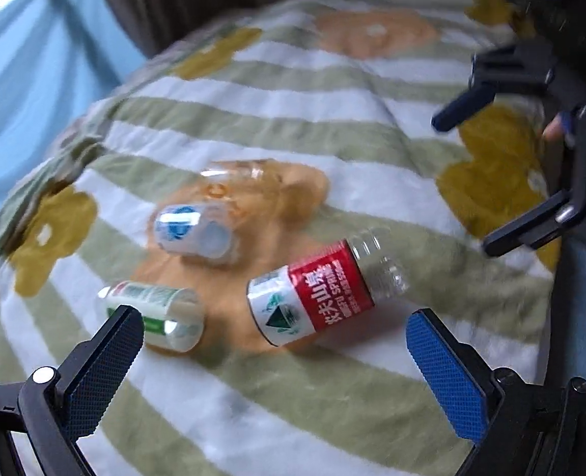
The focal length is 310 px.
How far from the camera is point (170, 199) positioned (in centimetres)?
43.5

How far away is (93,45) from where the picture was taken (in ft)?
2.79

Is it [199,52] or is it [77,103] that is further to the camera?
[77,103]

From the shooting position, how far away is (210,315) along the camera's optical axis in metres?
0.31

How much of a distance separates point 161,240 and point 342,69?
40.7cm

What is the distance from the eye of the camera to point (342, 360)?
9.80 inches

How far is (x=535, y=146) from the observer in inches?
12.39

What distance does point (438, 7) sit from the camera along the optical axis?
55.8cm

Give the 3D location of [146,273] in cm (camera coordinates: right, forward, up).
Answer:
(-18.5, 36.6, -4.7)

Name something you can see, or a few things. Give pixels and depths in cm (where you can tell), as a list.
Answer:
- red-label cup [317, 296]: 23.1 cm
- green-label cup [160, 311]: 25.6 cm
- clear orange-tinted cup [246, 184]
- blue-label cup [193, 232]: 31.4 cm

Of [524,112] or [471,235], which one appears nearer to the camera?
[471,235]

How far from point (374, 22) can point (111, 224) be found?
68.1cm

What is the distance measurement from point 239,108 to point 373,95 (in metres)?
0.24

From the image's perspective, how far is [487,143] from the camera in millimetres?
325

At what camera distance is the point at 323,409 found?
0.741 ft

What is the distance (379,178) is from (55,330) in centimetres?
48.2

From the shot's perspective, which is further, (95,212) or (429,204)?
(95,212)

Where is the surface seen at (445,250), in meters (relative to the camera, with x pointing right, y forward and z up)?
(0.141, 0.267, -0.013)
